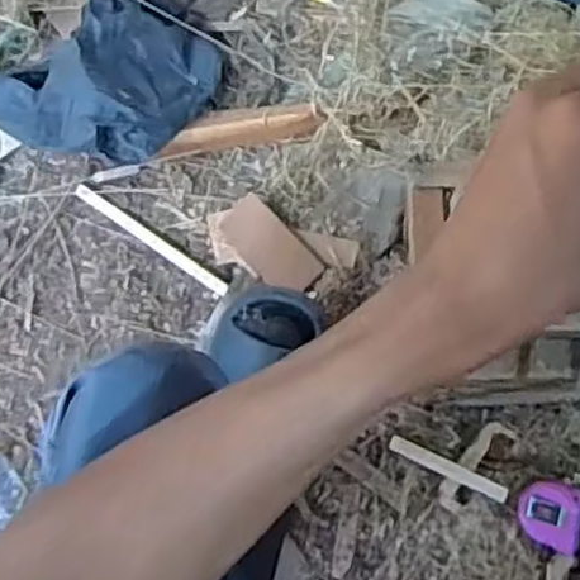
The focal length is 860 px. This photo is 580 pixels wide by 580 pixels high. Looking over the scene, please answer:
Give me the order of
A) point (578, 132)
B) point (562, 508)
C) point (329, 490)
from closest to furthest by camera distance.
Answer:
point (578, 132) < point (562, 508) < point (329, 490)

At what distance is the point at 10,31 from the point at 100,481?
2.460 feet

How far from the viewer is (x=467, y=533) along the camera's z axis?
0.832 meters

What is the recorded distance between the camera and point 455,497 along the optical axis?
2.749 feet

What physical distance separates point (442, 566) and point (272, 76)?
54.5 centimetres

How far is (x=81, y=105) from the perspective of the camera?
0.895 metres

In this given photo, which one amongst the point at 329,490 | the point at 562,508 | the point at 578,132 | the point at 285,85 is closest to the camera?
the point at 578,132

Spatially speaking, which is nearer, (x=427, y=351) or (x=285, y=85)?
(x=427, y=351)

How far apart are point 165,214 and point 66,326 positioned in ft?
0.506

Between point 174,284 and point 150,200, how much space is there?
9.6 cm

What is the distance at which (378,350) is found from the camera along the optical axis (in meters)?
0.302

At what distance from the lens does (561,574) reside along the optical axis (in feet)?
2.640

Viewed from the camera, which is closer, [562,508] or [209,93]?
[562,508]

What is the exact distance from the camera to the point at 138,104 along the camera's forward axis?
2.905ft

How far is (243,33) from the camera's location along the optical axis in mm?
968

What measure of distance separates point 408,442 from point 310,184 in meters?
0.283

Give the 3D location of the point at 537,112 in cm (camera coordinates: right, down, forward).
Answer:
(8.5, -6.1, 28.5)

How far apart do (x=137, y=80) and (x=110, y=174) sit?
0.106 metres

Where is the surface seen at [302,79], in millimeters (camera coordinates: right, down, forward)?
(14, -241, 959)

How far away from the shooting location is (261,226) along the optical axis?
2.955ft

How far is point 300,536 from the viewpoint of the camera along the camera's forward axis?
862 millimetres

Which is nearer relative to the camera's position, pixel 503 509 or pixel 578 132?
pixel 578 132

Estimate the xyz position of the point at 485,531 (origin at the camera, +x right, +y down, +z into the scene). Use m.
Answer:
(0.187, 0.227, 0.832)
